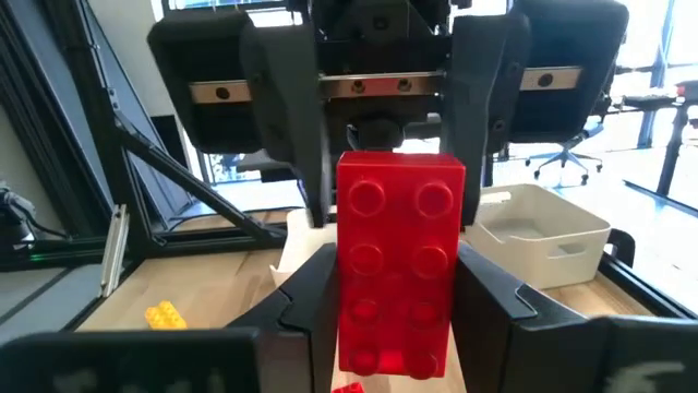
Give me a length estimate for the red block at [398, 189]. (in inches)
2.4
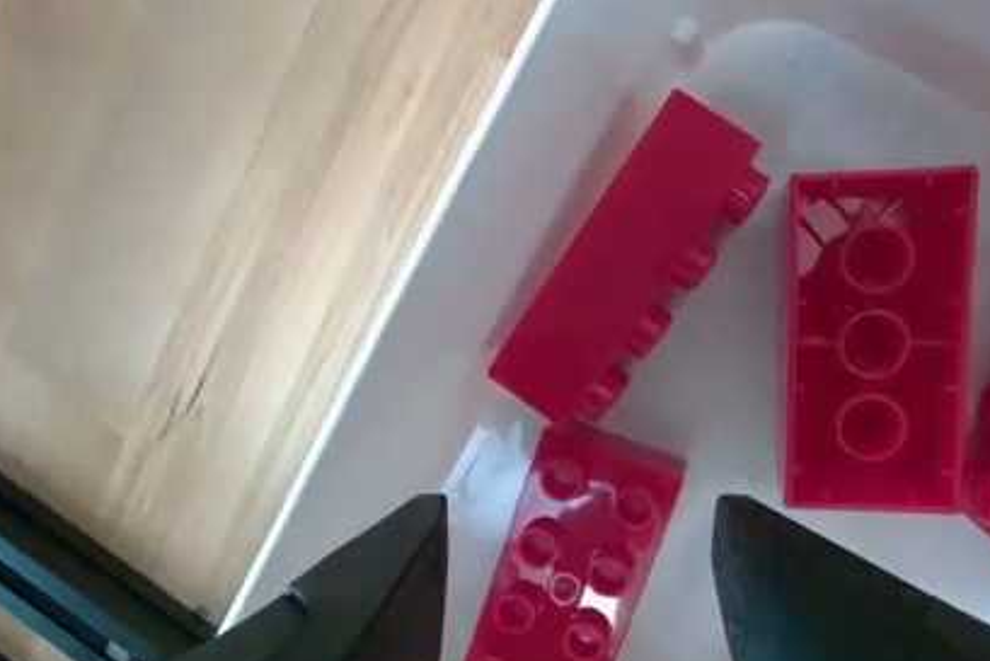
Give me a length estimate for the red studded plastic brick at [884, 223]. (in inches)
2.4
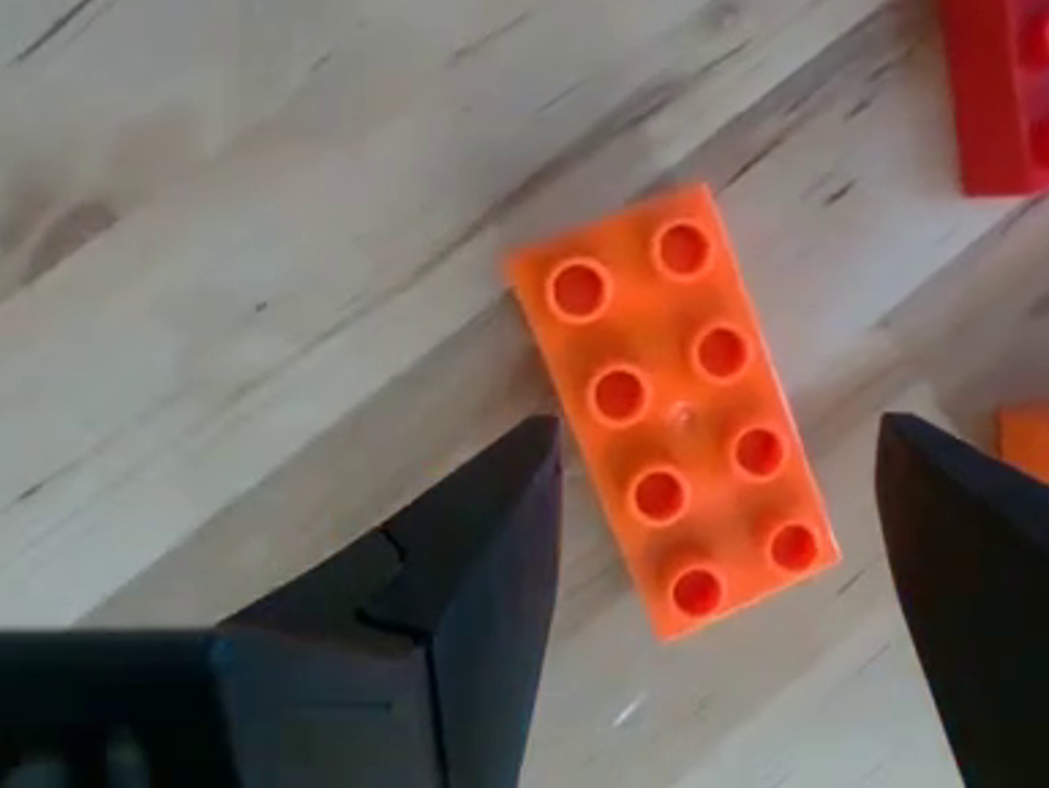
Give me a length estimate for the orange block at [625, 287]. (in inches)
2.4
